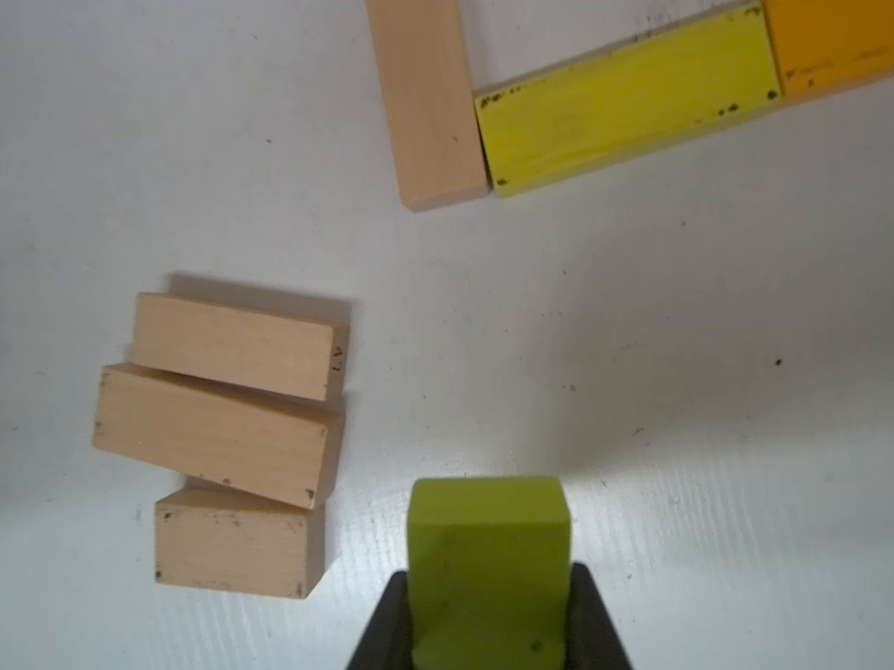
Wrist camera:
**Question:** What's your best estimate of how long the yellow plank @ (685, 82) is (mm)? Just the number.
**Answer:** 90

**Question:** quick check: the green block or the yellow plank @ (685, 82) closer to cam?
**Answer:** green block

